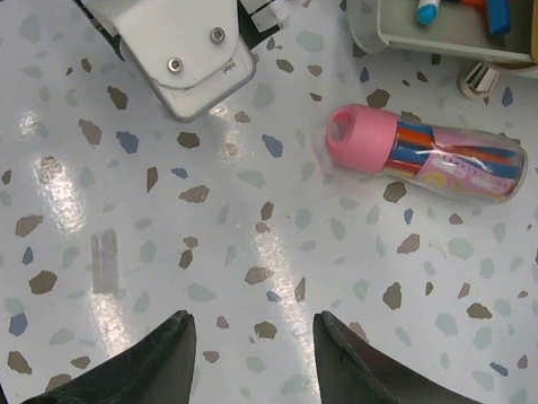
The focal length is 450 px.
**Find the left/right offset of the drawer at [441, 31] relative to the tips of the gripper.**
Close to 0.130 meters to the right.

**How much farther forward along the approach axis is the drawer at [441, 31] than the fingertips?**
Looks like 0.241 meters.

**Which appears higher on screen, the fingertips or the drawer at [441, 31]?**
The drawer at [441, 31] is higher in the frame.

